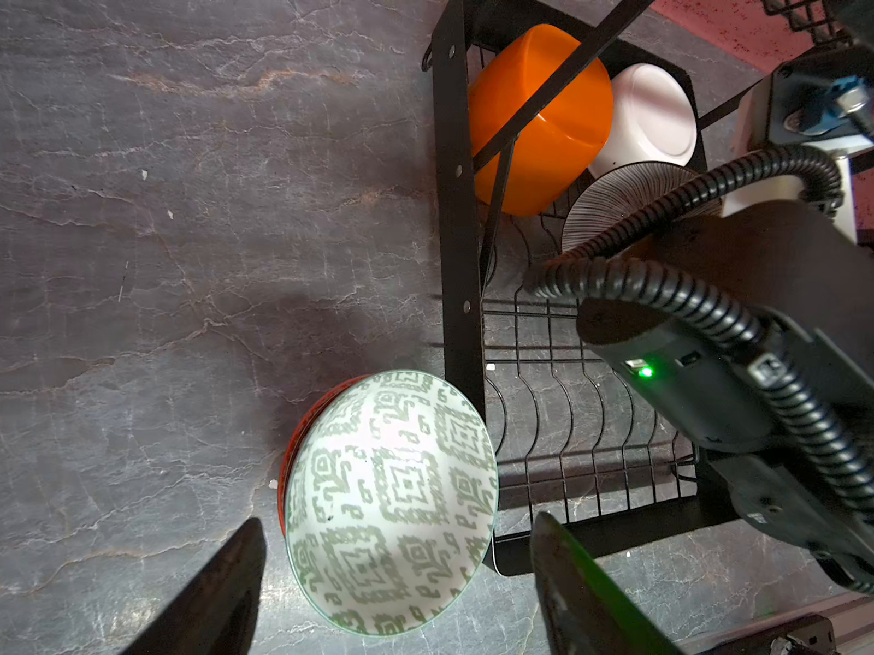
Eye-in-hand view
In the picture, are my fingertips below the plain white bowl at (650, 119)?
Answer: yes
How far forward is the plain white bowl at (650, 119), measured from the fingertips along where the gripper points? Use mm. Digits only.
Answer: 311
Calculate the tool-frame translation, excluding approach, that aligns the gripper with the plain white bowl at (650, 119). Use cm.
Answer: right 22.6; up 9.3
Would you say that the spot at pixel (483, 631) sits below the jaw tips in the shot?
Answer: yes
